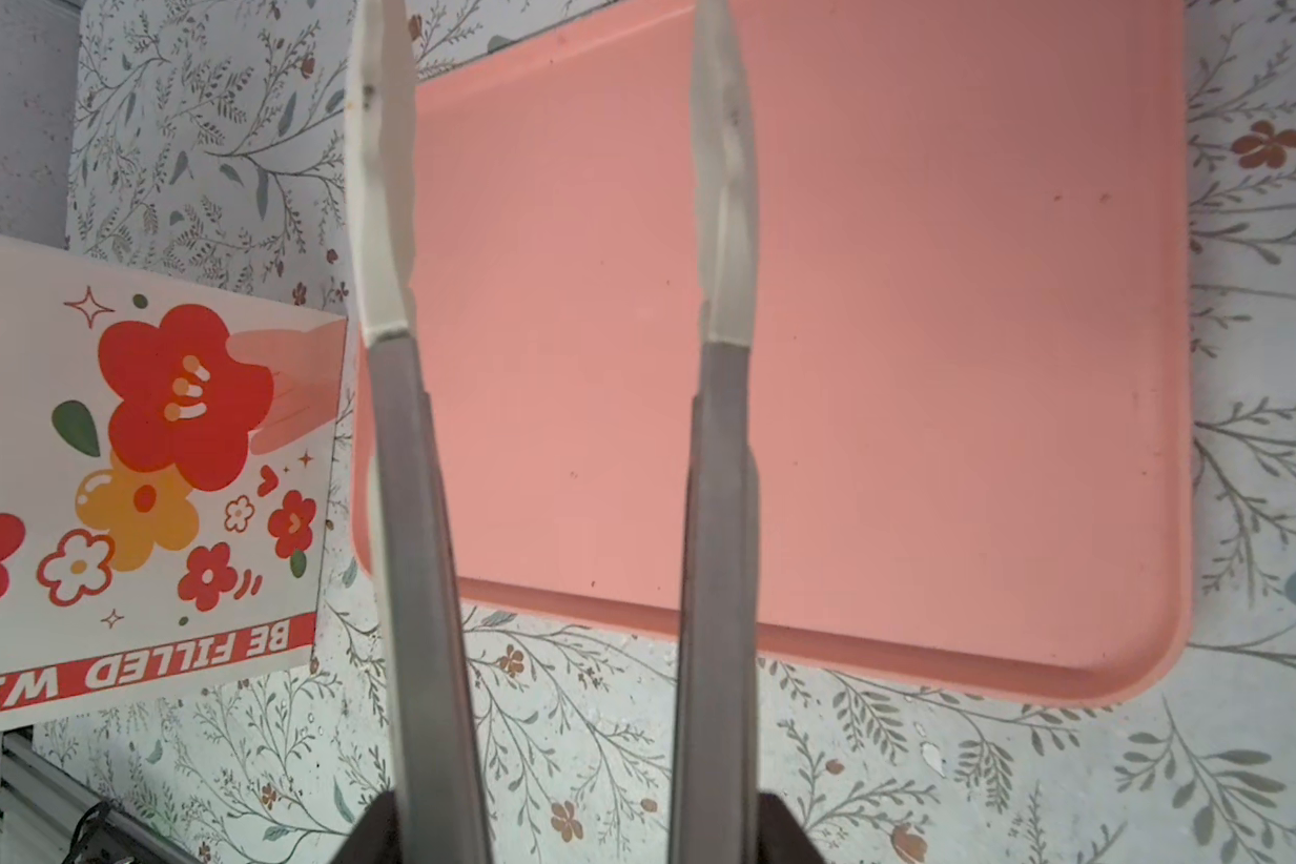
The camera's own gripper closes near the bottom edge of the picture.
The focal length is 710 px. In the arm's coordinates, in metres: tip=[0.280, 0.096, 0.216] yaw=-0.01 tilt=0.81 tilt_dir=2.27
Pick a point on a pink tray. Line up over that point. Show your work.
Pink tray: at (962, 24)
Going straight down, the gripper lands at: (573, 833)
Error right in the image ≈ 0.039 m
Error up in the image ≈ 0.205 m
Image right, in the arm's axes = (cos(yaw), sin(yaw)) = (cos(-0.01), sin(-0.01)) = (1.000, -0.010)
Image up, in the arm's axes = (-sin(yaw), cos(yaw)) = (0.010, 1.000)
Move = error right · image right + error up · image up = 0.039 · (1.000, -0.010) + 0.205 · (0.010, 1.000) = (0.041, 0.205) m
Target = tip + move = (0.280, 0.096) + (0.041, 0.205) = (0.321, 0.301) m
Length of the move = √(0.041² + 0.205²) = 0.209 m
Lined up before the move (within 0.02 m)? 0.209 ≥ 0.02, so no
